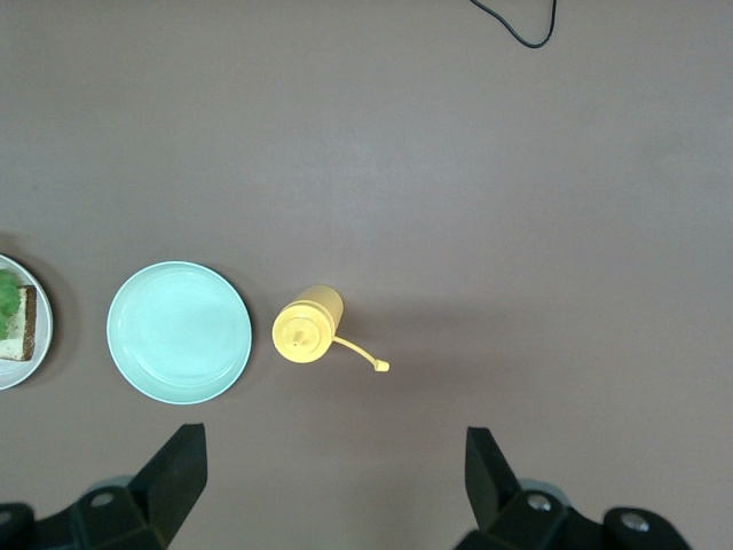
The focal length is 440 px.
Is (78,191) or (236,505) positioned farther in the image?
(236,505)

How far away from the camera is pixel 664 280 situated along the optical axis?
24.03 inches

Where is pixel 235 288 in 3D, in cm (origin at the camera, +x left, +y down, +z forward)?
(18.7, 1.5, 61.8)

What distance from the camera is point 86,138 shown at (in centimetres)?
60.0

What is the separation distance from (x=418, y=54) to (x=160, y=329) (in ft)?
1.685

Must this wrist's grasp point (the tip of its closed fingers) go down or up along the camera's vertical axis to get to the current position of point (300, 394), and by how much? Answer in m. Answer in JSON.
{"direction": "down", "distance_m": 0.108}

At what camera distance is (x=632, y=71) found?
0.584 metres

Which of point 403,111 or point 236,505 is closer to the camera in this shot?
point 403,111

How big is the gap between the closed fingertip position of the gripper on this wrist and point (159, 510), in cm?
6.5

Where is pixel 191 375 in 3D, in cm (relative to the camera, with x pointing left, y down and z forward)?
(25.0, 13.8, 62.3)

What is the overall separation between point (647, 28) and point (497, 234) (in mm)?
332

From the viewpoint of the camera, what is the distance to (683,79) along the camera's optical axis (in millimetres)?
584

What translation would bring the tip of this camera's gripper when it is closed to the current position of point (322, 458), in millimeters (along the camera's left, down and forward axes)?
(57, 204, 478)

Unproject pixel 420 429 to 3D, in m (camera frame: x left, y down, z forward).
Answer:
(-0.074, 0.218, 0.635)

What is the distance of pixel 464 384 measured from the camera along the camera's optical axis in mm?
627

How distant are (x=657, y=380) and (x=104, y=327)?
791 millimetres

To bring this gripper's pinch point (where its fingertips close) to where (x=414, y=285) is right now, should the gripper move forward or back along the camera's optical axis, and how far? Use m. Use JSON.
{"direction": "forward", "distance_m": 0.450}

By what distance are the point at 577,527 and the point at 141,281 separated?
616 millimetres

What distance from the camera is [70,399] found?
63.7cm

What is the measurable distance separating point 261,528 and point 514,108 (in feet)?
2.296

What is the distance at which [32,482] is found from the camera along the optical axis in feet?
2.132

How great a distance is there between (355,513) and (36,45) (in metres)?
0.786

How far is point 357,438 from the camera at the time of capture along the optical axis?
0.637 meters

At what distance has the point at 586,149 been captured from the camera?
0.594m
